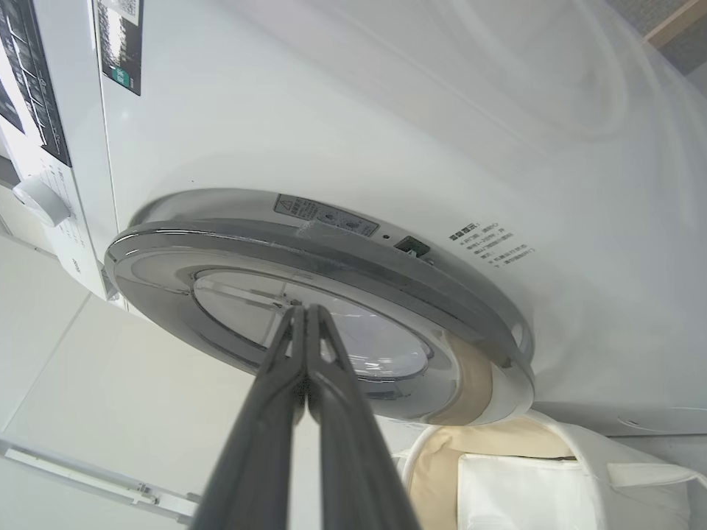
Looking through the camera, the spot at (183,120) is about twenty-three centimetres away.
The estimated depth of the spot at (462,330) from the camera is twenty-eight centimetres.
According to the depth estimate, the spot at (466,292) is twenty-eight centimetres from the camera.
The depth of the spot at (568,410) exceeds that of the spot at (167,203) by sixteen centimetres.
